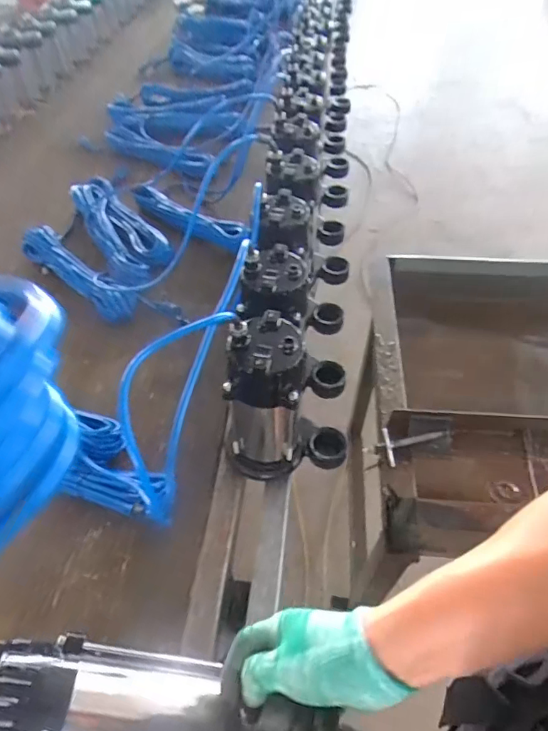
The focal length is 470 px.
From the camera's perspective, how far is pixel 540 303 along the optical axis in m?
1.05

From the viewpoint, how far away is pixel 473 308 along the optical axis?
1.09 meters

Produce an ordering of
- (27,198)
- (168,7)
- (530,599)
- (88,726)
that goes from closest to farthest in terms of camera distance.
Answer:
(530,599)
(88,726)
(27,198)
(168,7)

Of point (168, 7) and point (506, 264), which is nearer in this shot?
point (506, 264)

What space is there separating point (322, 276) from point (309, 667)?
708 mm

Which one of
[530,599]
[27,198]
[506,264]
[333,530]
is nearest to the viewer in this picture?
[530,599]

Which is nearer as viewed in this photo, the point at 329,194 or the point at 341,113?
the point at 329,194

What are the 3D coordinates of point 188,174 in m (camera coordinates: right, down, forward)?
(-0.215, -0.480, 1.184)

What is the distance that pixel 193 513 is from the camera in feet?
2.23

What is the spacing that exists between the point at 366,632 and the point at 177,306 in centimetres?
65.3

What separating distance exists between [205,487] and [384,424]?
0.943ft

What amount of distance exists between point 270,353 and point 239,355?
3.7 centimetres

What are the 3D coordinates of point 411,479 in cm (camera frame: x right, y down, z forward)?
(19.6, 16.3, 67.1)

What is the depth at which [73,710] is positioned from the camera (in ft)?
1.24

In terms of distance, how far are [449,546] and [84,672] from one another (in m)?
0.58

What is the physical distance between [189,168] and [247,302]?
2.358 feet

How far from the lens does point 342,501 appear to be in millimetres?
1540

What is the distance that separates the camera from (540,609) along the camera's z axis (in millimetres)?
327

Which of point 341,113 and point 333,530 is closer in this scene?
point 341,113

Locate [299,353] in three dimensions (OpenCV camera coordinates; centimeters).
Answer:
(2.8, -1.3, 51.9)

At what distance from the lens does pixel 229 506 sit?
2.086 feet

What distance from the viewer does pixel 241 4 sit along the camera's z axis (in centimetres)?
203.8

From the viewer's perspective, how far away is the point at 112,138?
4.147ft
